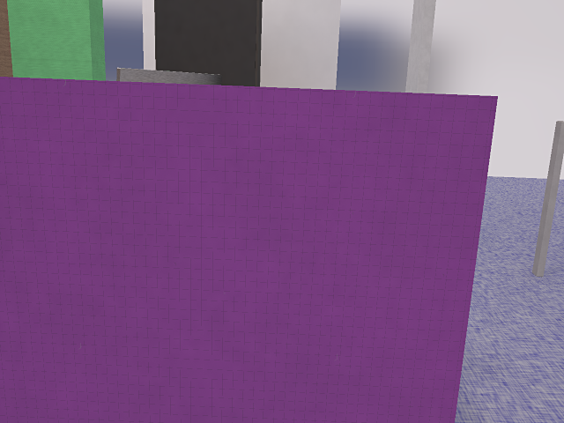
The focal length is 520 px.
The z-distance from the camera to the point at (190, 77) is 1.07 meters.
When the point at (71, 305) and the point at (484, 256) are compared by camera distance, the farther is the point at (484, 256).
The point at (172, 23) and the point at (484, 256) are 2.04 meters apart.
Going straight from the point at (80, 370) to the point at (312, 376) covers 0.20 meters.
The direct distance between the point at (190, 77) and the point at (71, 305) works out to 0.73 meters.
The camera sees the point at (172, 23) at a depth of 1.45 meters.
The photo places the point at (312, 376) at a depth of 0.44 meters.
